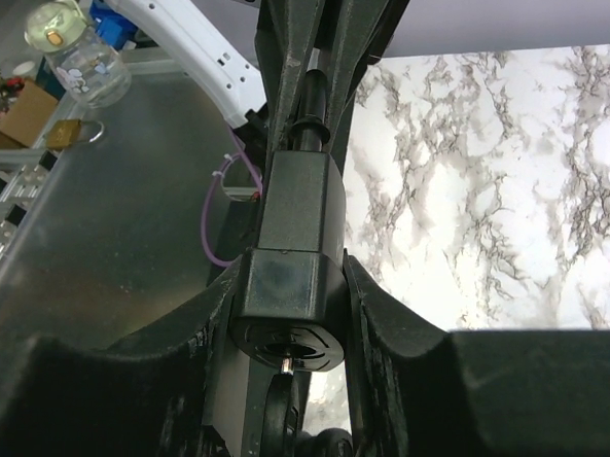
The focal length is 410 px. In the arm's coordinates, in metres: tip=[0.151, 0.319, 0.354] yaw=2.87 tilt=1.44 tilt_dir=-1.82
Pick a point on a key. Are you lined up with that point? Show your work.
Key: pixel (279, 416)
Where the gripper would land, going straight down: (368, 399)
Gap right in the image ≈ 0.003 m
Gap up in the image ≈ -0.053 m
Image right, in the arm's axes = (cos(yaw), sin(yaw)) = (cos(2.87), sin(2.87)) = (-0.963, 0.268)
Image up, in the arm's axes = (-sin(yaw), cos(yaw)) = (-0.268, -0.963)
Move = gap right × image right + gap up × image up = 0.003 × (-0.963, 0.268) + (-0.053) × (-0.268, -0.963) = (0.011, 0.052) m
Goal = tip + move = (0.151, 0.319) + (0.011, 0.052) = (0.162, 0.371) m
Distance to move = √(0.011² + 0.052²) = 0.053 m
Lined up (within 0.02 m)? 0.053 ≥ 0.02, so no
